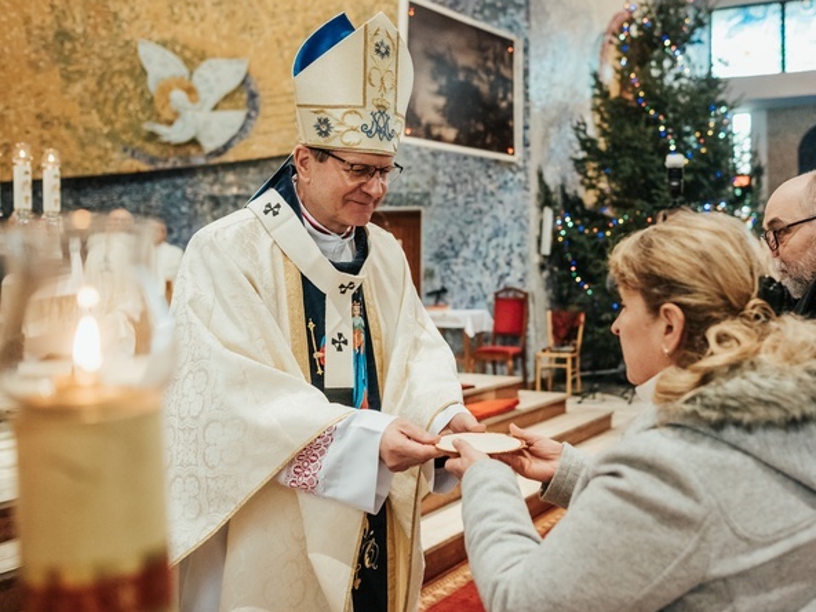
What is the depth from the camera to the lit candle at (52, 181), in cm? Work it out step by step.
Edge pixels: (50, 147), (52, 215)
Actual size parallel to the image plane: about 28.9 cm
Size in pixels = sqrt((52 - 50)^2 + (215 - 147)^2) = 68 px
Focal length: about 820 px
Depth = focal length * actual size / size in pixels = 820 * 28.9 / 68 = 348.5 cm
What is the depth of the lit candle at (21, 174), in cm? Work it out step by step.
Edge pixels: (21, 141), (23, 215)
Actual size parallel to the image plane: about 31.3 cm
Size in pixels = sqrt((23 - 21)^2 + (215 - 141)^2) = 74 px
Depth = focal length * actual size / size in pixels = 820 * 31.3 / 74 = 346.8 cm
